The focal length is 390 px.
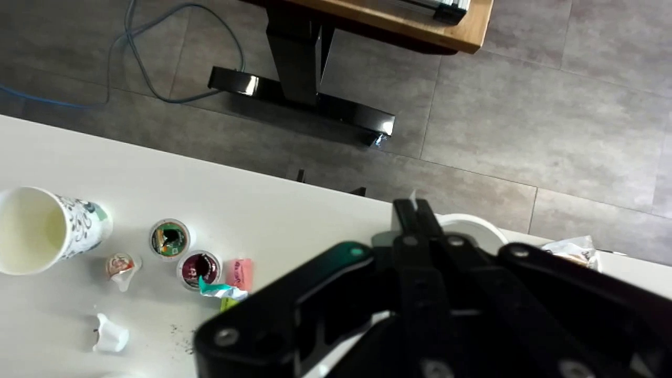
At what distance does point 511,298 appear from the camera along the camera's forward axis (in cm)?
9.2

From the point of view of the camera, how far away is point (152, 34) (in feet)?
4.463

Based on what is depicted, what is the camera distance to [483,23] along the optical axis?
0.559 metres

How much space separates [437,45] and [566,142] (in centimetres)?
110.5

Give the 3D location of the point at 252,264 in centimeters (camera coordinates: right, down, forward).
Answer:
(-11.3, 9.7, 50.3)

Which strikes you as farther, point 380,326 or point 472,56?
point 472,56

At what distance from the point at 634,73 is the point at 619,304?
1.809 metres

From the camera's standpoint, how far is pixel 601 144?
145.3cm

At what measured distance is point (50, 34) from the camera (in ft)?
4.360

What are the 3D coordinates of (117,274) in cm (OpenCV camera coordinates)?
(-26.1, 10.0, 45.5)

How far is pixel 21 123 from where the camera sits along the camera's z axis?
1.602ft

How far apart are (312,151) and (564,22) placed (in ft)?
3.559

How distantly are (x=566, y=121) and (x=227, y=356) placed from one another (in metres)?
1.654

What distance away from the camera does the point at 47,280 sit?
18.98 inches

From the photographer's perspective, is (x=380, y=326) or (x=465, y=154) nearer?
(x=380, y=326)

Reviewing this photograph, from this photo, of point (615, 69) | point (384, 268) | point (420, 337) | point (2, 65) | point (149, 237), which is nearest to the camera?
point (420, 337)

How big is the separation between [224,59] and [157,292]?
108.4 centimetres

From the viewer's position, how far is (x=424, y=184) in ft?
4.628

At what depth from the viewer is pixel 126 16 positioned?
53.36 inches

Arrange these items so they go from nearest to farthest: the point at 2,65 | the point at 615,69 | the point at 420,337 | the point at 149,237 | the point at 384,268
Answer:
the point at 420,337, the point at 384,268, the point at 149,237, the point at 2,65, the point at 615,69

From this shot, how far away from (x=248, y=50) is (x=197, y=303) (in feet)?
3.644

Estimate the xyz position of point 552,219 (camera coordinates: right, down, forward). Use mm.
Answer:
(791, 109, 1428)

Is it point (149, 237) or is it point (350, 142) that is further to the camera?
point (350, 142)
